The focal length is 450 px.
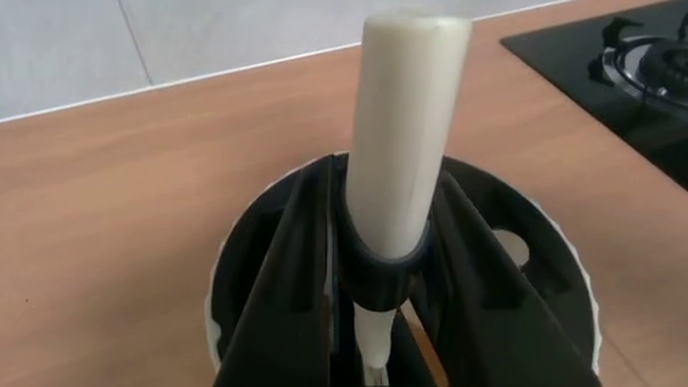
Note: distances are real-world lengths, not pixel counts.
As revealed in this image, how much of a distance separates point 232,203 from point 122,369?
0.18 metres

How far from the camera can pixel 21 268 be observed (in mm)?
389

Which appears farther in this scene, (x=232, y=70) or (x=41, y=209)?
(x=232, y=70)

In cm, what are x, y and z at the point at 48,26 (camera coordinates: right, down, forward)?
(-33.8, -19.1, 51.0)

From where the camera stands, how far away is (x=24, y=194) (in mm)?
450

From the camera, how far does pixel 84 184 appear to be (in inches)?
18.21

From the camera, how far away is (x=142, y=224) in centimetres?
42.7

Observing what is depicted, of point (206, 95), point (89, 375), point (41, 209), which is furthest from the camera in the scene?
point (206, 95)

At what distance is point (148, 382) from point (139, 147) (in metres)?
0.28

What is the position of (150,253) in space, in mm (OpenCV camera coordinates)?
(-175, 54, 404)

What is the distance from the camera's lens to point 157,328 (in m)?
0.35

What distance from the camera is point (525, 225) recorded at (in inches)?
7.12

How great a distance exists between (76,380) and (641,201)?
48.5 cm

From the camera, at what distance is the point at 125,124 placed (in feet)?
1.75

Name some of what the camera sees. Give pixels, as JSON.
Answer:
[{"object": "cream-handled utensil", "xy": [407, 109]}, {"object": "black stove", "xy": [674, 69]}]

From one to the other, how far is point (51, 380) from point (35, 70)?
0.39 meters

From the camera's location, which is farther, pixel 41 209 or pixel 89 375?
pixel 41 209

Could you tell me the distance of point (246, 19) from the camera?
594 mm
